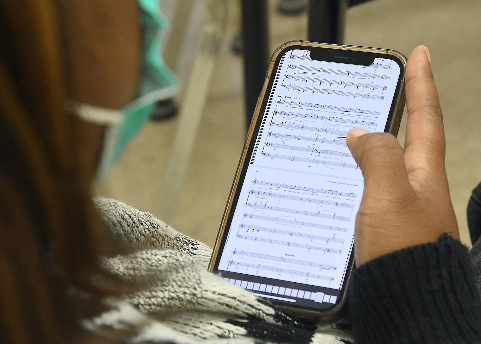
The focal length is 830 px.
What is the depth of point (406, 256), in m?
0.347
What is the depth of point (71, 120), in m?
0.276
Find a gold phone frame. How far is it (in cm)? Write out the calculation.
Pixel: (250, 133)
Opposite edges: (279, 306), (337, 44)
Size in the image = √((337 - 279)² + (306 - 44)²) = 268 px
Real size ≈ 13.5 cm
Depth = focal length · real size / size in the image = 830 · 13.5 / 268 = 41.8 cm
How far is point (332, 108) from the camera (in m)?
0.425
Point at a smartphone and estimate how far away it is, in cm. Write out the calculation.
Pixel: (305, 173)
Opposite edges: (271, 300), (344, 46)
Size in the image = √((344 - 271)² + (300 - 46)²) = 264 px
Real size ≈ 13.3 cm
Depth = focal length · real size / size in the image = 830 · 13.3 / 264 = 41.8 cm
